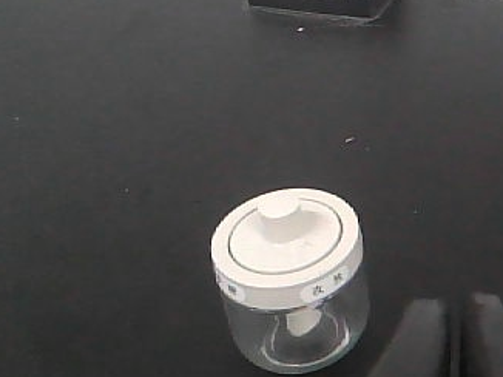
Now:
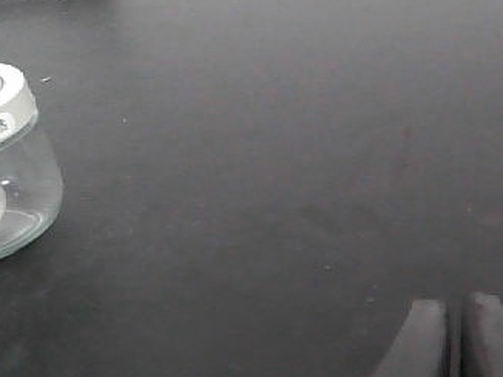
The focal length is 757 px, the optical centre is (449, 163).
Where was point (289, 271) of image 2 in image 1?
out of view
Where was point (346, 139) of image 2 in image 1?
out of view
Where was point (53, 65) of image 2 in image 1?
[355, 120]
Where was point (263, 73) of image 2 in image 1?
out of view
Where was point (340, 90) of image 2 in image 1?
out of view
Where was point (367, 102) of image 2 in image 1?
out of view
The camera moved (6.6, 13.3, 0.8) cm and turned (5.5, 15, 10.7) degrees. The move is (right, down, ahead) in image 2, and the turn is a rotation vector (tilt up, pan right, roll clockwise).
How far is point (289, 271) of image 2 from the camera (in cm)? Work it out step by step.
Same point in image 1: out of view, so can't triangulate
Depth ~ 37.4 cm
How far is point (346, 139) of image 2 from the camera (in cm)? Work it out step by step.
Same point in image 1: out of view, so can't triangulate
Depth ~ 48.2 cm
